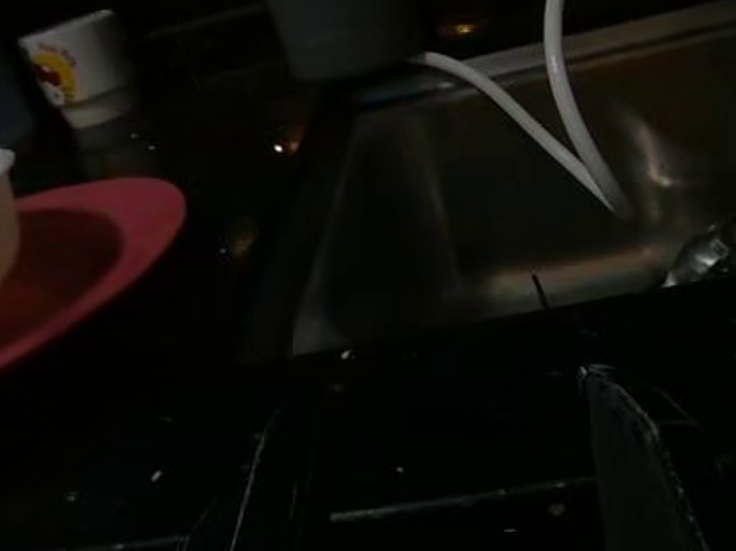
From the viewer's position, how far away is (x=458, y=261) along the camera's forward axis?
59.2 cm

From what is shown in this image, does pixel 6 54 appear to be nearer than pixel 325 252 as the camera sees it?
No

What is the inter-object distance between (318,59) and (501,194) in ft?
0.587

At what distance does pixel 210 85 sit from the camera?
661 mm

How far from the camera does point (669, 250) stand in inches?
23.40

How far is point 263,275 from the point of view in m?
0.305

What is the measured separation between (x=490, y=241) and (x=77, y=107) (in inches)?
14.75

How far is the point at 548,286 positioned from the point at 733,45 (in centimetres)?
23.2

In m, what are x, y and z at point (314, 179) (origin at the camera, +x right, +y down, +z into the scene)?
(-0.031, -0.056, 0.419)

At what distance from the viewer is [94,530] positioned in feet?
0.610

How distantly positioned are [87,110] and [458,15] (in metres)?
0.328

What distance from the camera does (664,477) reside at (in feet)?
0.255

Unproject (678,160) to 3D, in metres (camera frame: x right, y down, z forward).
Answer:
(0.252, -0.094, 0.571)

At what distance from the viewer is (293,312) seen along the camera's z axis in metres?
0.305

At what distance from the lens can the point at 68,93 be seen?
0.626 meters

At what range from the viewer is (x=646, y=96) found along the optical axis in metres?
0.553

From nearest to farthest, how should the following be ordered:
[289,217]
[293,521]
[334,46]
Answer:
[293,521]
[289,217]
[334,46]

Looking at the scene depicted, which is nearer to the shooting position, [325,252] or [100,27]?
[325,252]

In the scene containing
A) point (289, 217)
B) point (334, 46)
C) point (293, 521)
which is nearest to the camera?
point (293, 521)

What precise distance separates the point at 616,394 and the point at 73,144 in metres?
0.594

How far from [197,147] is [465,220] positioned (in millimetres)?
222

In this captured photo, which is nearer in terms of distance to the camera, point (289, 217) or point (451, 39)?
point (289, 217)

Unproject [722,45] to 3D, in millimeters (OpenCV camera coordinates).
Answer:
(269, -175, 531)
